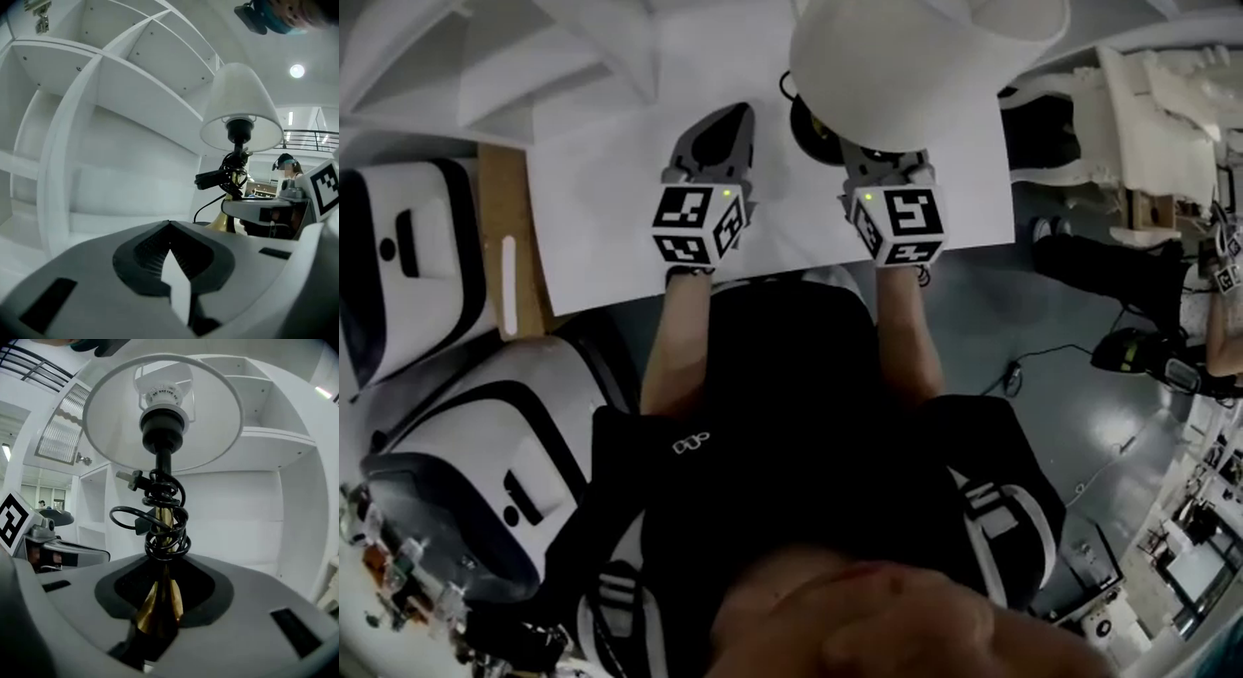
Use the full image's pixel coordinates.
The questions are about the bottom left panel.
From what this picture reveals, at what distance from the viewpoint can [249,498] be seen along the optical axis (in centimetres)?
34.3

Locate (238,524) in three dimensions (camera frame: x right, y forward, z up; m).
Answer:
(0.275, 0.359, -0.066)

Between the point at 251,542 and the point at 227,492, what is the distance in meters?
0.231

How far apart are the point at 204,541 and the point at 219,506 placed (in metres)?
0.158

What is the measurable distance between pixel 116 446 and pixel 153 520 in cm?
12.6

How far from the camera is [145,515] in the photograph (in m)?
0.089

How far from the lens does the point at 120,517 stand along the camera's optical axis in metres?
0.379

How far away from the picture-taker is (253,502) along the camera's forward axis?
337 millimetres

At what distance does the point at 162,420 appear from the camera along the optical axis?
0.093 m

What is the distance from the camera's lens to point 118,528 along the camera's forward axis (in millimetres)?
356

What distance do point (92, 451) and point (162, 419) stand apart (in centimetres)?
58.3

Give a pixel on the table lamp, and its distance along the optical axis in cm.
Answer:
(163, 511), 9.3 cm

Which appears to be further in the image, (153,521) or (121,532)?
(121,532)

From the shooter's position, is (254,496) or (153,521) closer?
(153,521)

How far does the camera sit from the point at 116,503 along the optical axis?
350mm

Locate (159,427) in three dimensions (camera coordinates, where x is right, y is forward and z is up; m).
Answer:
(-0.010, 0.092, 0.090)

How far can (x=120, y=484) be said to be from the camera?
36.2 centimetres
